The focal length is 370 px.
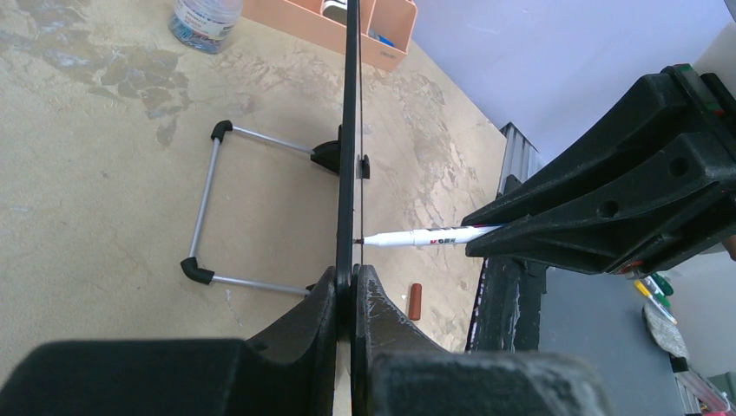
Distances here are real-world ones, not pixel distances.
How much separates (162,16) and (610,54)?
73.0 centimetres

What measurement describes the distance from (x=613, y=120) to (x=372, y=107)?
39.3 cm

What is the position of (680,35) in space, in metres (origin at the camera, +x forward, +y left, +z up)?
(0.633, -0.526, 0.302)

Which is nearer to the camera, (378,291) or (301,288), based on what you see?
(378,291)

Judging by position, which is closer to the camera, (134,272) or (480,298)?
(134,272)

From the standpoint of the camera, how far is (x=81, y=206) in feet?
0.838

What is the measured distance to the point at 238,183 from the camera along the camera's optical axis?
1.120ft

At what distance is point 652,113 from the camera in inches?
6.25

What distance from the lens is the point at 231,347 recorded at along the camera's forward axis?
3.4cm

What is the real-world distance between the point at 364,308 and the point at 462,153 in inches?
22.55

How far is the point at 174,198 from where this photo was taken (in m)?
0.298

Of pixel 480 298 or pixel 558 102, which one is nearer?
pixel 480 298

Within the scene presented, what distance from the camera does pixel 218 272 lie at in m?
0.292

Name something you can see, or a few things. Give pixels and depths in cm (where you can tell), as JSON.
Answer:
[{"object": "board", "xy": [350, 130]}, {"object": "marker", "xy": [425, 237], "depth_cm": 21.8}]

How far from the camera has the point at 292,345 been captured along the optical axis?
7.4 cm

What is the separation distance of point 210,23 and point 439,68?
0.501m

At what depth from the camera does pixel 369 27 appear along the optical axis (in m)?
0.581

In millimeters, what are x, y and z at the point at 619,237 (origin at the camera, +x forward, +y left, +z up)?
(194, -129, -14)
